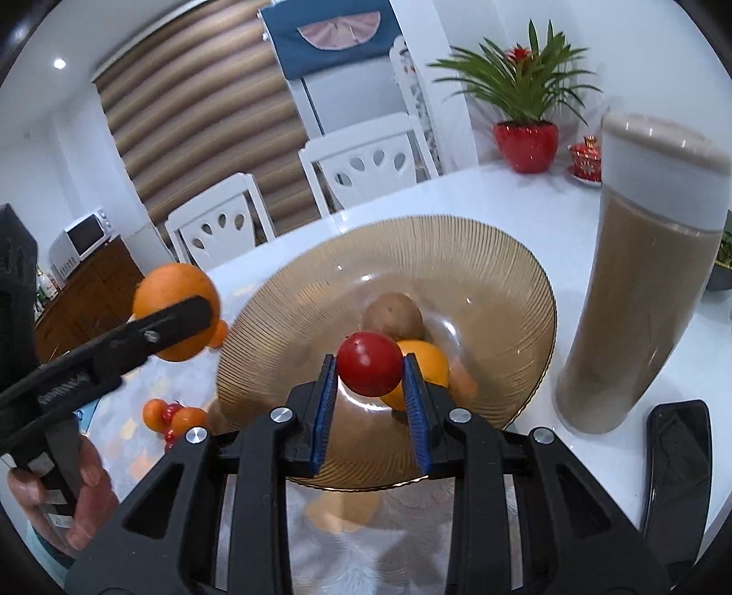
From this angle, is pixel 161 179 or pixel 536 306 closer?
pixel 536 306

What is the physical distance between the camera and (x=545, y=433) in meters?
0.06

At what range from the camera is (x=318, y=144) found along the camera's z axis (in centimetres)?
72.4

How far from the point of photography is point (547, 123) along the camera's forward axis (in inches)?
17.04

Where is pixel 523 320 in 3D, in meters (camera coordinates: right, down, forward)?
(0.116, 0.019, 0.186)

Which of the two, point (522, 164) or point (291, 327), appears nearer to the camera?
point (291, 327)

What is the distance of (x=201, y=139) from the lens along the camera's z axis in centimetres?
138.0

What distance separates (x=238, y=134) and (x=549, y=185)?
1714 mm

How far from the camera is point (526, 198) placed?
1.427 ft

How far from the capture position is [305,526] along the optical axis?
0.489ft

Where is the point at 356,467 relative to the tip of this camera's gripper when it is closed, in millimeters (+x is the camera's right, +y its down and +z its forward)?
(-8, 72, 25)

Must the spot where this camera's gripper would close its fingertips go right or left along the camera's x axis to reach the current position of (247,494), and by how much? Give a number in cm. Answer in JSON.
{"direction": "left", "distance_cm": 2.7}

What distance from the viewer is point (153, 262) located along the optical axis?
169.3cm

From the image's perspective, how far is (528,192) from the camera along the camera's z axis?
45.2 cm

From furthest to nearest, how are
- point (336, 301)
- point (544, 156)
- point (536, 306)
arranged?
1. point (544, 156)
2. point (336, 301)
3. point (536, 306)

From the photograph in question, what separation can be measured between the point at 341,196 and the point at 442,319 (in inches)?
24.63

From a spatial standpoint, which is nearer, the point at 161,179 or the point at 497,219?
the point at 497,219

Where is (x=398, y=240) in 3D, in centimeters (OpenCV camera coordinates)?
(3.5, -5.8, 30.5)

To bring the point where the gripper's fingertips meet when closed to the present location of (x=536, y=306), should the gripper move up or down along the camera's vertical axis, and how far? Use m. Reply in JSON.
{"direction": "up", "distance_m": 0.027}

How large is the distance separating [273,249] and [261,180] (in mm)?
1315

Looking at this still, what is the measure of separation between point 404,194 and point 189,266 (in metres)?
0.54

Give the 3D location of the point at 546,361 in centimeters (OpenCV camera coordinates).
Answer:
(9.9, 3.7, 13.0)

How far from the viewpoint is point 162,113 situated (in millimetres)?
1186

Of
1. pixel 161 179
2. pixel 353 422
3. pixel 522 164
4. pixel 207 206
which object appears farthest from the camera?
pixel 161 179

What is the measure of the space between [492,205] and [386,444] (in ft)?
1.41

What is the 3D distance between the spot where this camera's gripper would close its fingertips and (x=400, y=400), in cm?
6.6

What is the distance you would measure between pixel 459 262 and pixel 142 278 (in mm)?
2086
